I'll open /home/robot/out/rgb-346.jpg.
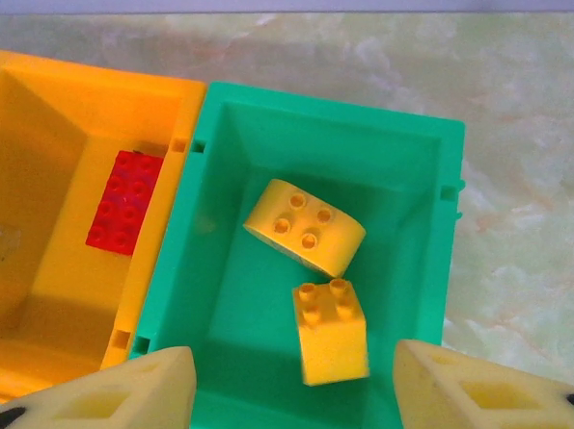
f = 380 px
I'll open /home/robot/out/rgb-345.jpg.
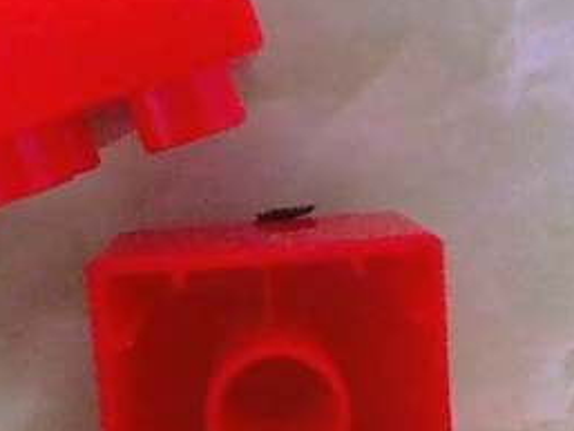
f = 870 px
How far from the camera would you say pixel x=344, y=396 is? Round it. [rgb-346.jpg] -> 21 cm
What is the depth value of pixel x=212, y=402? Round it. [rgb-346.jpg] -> 21 cm
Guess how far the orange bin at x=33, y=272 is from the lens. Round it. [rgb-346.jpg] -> 24 cm
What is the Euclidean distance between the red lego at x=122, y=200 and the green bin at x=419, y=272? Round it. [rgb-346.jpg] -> 17 cm
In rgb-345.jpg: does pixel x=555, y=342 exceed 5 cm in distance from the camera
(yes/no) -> Yes
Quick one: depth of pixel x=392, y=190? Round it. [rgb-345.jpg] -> 10 cm
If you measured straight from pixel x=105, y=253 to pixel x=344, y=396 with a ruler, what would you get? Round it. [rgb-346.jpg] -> 17 cm
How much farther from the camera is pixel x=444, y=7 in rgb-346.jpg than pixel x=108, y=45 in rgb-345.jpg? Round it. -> 21 cm
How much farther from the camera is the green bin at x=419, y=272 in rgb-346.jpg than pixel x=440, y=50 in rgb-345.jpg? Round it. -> 6 cm
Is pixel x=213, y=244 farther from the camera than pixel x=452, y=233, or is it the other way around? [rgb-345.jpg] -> Pixel x=452, y=233
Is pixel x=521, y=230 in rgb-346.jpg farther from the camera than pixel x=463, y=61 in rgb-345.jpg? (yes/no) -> Yes
